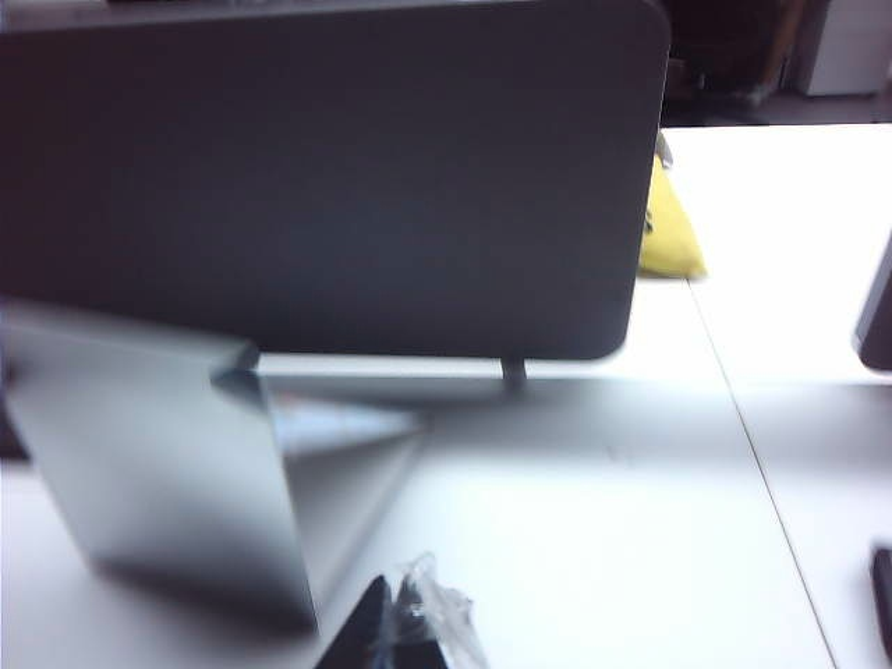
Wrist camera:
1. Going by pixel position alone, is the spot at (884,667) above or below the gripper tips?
below
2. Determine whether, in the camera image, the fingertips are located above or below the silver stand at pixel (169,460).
below
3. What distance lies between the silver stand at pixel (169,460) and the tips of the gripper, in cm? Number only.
30.8
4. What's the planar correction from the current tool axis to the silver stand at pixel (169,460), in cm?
left 15.7, down 16.9
